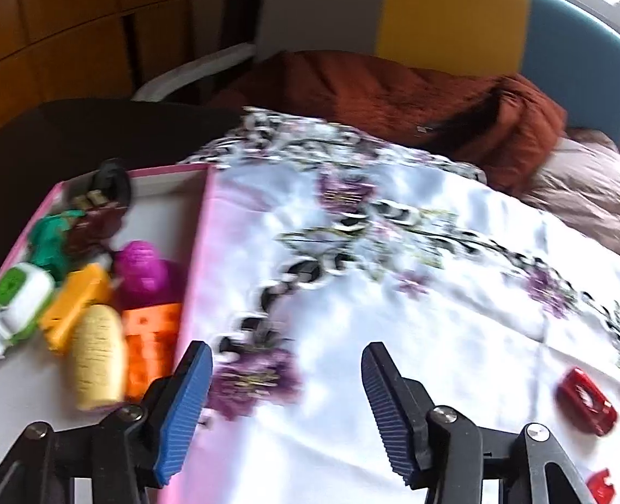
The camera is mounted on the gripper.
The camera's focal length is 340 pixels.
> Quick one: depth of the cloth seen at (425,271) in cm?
Roughly 27.1 centimetres.
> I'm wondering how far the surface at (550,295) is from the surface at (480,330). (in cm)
Roughly 10.9 centimetres.
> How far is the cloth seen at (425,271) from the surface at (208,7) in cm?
Estimated: 145.4 centimetres.
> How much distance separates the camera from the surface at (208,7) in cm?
Looks like 110.9 centimetres.
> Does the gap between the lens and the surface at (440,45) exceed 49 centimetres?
yes
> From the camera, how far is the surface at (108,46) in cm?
Roughly 85.3 centimetres from the viewpoint.
